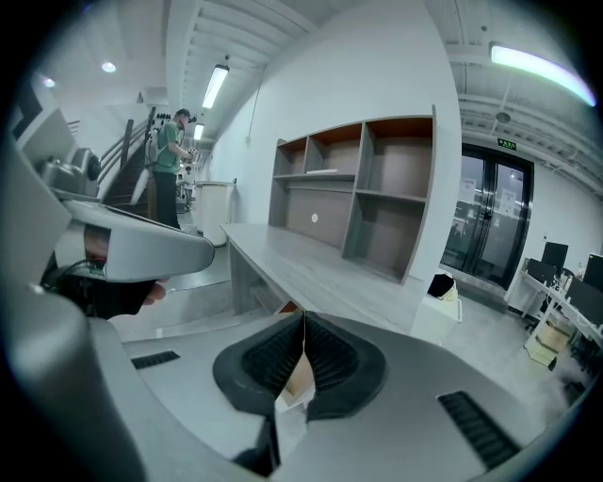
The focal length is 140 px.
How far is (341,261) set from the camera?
1.772 ft

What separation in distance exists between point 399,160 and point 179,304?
1481 mm

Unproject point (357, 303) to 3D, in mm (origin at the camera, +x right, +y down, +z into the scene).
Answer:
(121, 141, 300)

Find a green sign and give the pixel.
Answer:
[509,143]

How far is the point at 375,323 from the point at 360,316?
0.108 ft

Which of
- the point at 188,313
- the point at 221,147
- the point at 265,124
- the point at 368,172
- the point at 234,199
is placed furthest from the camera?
the point at 221,147

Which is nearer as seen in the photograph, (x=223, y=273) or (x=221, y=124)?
(x=223, y=273)

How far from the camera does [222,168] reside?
7.785 feet

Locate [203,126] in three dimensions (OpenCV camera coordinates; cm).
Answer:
(-229.5, -261.2, 226.5)

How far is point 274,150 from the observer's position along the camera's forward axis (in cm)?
107.3

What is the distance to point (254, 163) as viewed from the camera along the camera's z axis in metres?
1.356

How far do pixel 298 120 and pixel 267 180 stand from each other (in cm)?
56.1

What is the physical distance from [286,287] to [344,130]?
0.662m

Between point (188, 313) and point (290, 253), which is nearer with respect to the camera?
point (290, 253)

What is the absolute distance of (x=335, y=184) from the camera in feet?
2.249

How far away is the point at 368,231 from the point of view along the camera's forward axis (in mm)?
598

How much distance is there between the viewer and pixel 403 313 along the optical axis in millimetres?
269

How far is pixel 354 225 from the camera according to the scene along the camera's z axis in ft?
1.835
